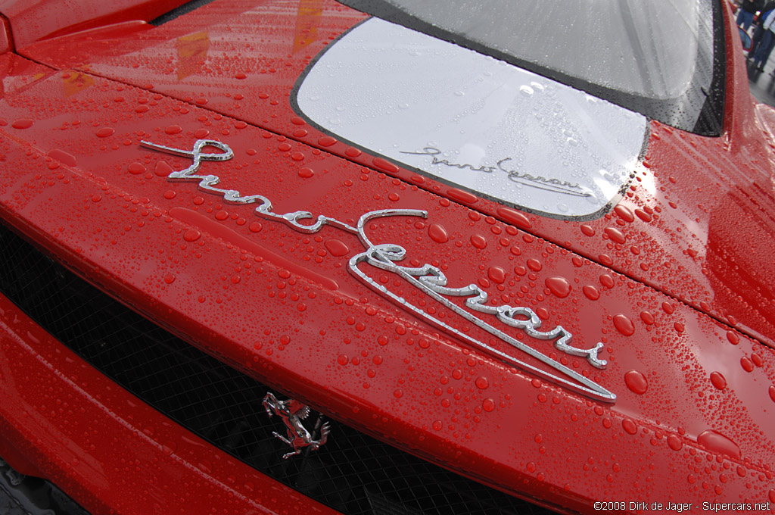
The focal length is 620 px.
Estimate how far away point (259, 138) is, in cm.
83.7
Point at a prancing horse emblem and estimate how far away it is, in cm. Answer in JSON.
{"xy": [295, 423], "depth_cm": 71.4}
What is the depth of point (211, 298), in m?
0.653
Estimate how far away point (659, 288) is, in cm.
79.0
